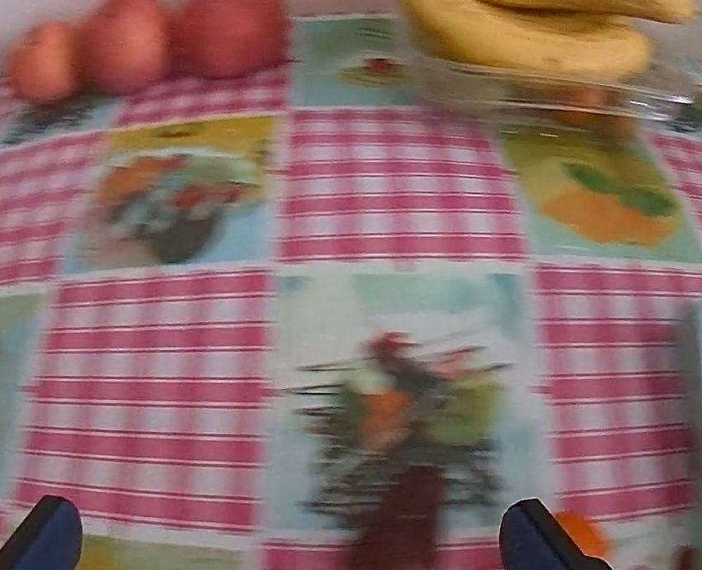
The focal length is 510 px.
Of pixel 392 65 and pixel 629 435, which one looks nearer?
pixel 629 435

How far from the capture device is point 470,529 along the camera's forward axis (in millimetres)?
178

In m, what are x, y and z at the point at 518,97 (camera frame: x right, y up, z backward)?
(0.094, 0.105, -0.257)

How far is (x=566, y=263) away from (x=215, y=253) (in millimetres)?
172

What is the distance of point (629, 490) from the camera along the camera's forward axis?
0.18m

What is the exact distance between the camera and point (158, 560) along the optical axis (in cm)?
17.1

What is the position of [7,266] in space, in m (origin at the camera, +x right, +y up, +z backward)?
(-0.198, 0.017, -0.247)

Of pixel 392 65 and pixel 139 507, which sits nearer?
pixel 139 507

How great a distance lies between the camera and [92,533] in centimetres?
17.5

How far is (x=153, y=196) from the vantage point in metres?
0.26

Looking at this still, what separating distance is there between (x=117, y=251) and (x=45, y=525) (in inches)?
7.52

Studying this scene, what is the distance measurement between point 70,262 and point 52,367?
6.1 cm

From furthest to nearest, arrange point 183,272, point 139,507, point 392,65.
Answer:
point 392,65, point 183,272, point 139,507

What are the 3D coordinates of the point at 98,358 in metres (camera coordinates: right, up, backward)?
(-0.120, -0.033, -0.218)

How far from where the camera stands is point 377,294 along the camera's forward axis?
23.0 centimetres

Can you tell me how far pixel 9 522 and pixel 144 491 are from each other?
7.4 centimetres

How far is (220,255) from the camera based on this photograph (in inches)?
9.54

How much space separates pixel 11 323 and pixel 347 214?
18.9cm

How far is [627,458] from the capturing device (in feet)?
0.62

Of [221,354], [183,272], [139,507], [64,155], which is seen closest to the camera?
[139,507]

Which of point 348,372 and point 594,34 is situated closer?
point 348,372

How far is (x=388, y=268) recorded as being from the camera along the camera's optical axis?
0.771 ft
